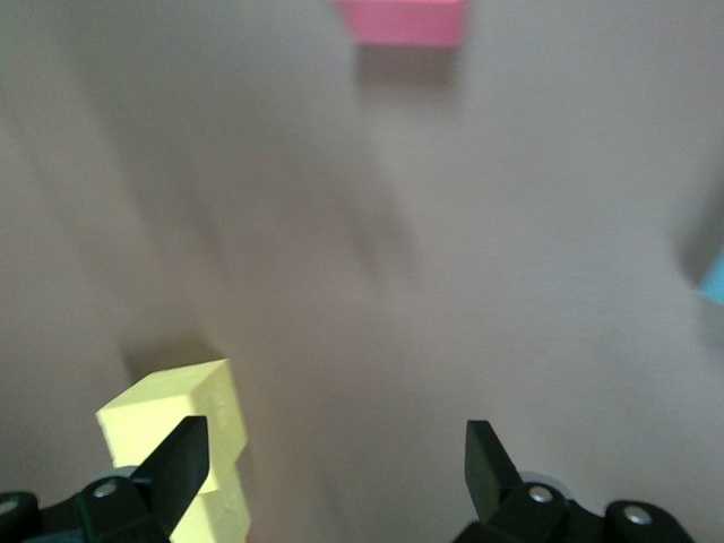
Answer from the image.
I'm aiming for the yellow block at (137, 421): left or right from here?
left
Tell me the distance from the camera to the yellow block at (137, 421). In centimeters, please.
25.1 cm
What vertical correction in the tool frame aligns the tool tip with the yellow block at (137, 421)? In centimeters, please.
down 2.9 cm
